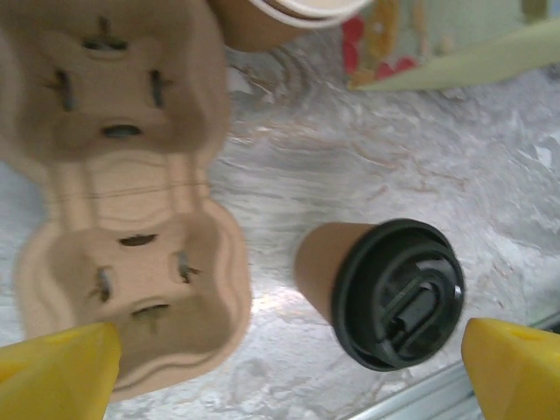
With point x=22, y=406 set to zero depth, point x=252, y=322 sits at 7.8 inches.
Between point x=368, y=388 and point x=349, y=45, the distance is 11.7 inches.
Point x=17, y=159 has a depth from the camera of 5.6 inches.
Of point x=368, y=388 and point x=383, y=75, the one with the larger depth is point x=368, y=388.
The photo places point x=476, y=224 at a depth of 13.8 inches.
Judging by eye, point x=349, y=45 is 10.3 inches from the camera.
